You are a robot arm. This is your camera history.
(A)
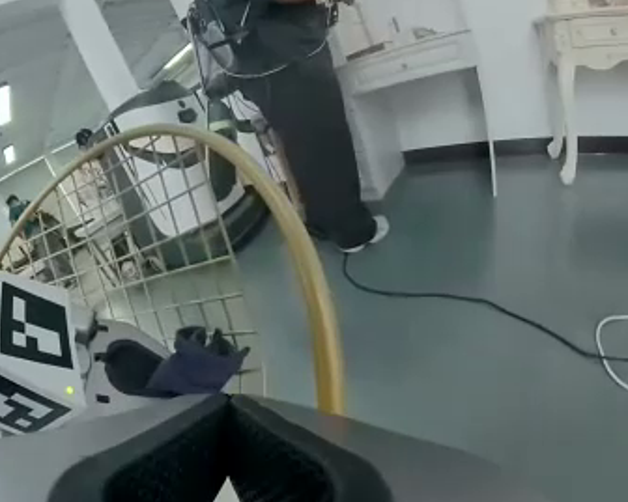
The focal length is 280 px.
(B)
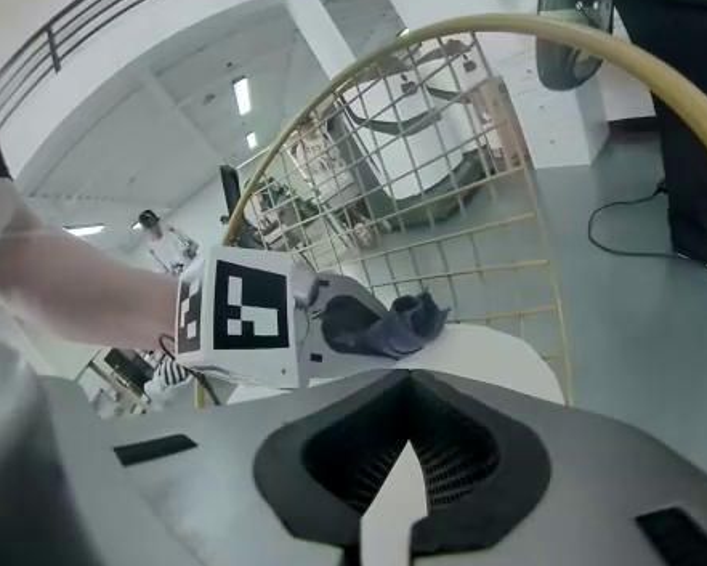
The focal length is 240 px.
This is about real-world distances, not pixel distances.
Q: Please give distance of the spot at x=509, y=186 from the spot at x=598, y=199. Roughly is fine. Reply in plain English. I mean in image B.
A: 0.7 m
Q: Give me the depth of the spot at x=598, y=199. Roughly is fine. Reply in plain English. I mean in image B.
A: Estimated at 0.7 m.
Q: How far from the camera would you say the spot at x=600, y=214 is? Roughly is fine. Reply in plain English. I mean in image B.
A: About 0.6 m from the camera.
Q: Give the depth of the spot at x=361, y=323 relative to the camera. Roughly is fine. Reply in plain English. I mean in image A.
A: I'd say 0.9 m.
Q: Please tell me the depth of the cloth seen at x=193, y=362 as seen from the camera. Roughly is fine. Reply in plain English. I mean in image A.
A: Its depth is about 0.2 m.
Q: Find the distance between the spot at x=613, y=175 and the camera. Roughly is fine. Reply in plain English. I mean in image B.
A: 0.7 m or so.
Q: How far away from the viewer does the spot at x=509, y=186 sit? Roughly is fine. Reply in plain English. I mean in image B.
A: The spot at x=509, y=186 sits about 1.3 m away.
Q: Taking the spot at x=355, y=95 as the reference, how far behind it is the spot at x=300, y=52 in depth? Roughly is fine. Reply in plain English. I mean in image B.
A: Around 1.7 m, I think.
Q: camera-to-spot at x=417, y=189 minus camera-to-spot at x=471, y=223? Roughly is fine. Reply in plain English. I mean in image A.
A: 0.4 m farther.
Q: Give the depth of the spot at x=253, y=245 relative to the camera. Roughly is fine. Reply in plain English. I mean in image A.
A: The depth is 1.7 m.
